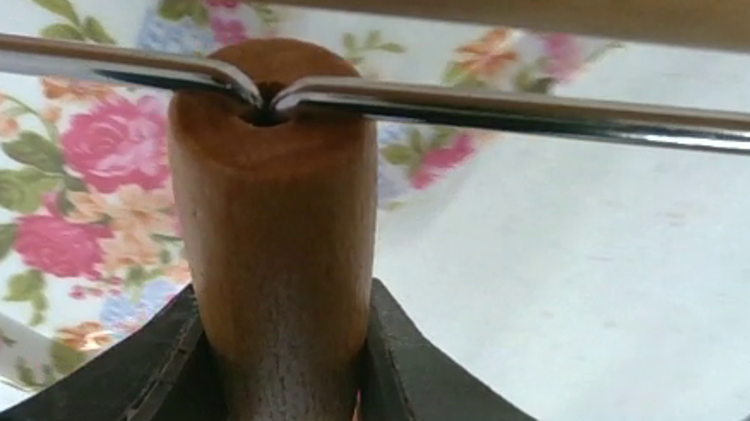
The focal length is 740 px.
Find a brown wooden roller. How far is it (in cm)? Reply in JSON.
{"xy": [271, 180], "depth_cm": 8.5}
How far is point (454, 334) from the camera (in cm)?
26.1
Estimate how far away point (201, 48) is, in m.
0.178
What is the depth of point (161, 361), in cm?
9.6
